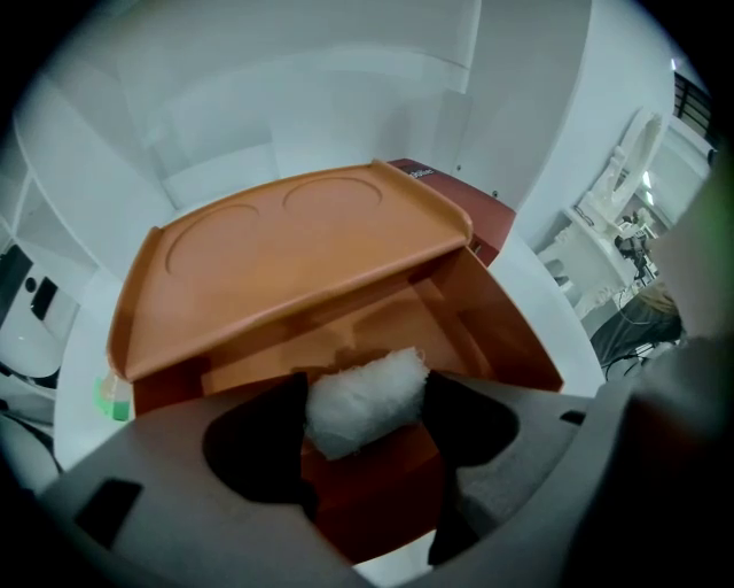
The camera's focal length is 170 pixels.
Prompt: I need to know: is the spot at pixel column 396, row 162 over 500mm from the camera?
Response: no

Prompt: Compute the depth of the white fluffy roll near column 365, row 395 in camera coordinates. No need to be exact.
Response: 8cm, roughly.

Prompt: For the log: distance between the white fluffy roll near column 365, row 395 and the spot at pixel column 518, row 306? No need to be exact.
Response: Straight line: 21cm.

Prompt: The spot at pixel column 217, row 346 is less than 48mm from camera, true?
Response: no

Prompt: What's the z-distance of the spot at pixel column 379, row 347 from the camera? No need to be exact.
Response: 13cm or so.

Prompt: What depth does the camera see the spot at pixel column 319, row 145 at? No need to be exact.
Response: Maybe 27cm.

